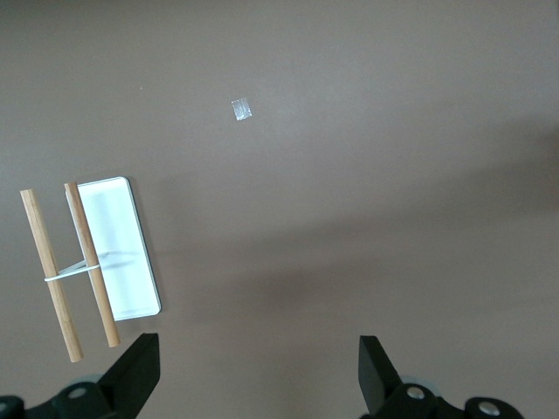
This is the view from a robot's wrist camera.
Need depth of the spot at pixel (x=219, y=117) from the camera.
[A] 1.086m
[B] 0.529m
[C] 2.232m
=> B
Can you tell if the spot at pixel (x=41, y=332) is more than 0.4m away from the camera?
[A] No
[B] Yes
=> B
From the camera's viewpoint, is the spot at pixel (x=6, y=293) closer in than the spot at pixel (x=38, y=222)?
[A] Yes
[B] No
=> B
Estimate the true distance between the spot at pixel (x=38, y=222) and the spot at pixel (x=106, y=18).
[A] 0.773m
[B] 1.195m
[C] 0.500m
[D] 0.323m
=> D
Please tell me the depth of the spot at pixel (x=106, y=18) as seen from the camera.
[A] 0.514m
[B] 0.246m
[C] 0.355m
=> A
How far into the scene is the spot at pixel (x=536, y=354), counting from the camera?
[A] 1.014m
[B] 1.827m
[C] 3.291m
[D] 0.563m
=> D
